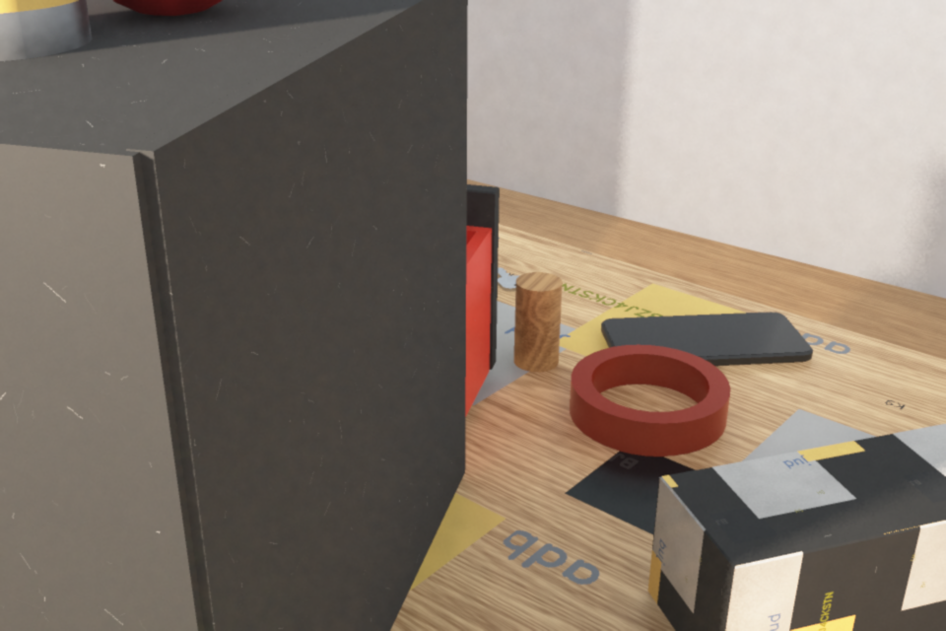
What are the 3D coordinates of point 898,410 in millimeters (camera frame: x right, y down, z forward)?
(283, 63, 708)

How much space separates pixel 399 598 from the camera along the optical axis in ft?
1.731

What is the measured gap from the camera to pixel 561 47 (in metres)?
3.597

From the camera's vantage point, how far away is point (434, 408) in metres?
0.549

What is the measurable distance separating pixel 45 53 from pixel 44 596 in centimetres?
17.5

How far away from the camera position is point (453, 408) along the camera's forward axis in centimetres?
59.1

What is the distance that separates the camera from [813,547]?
0.465m

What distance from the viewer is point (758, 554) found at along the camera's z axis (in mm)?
460

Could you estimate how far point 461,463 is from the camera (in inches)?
24.70

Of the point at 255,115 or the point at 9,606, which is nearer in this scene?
the point at 255,115

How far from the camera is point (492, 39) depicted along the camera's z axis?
3.754 meters

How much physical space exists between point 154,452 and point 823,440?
0.493m

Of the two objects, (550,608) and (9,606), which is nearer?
(9,606)

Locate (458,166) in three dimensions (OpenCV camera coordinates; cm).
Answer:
(-0.7, -7.6, 53.9)

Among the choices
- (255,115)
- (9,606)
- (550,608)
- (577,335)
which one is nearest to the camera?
(255,115)

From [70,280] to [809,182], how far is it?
319.7cm

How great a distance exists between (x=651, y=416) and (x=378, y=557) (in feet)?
0.763
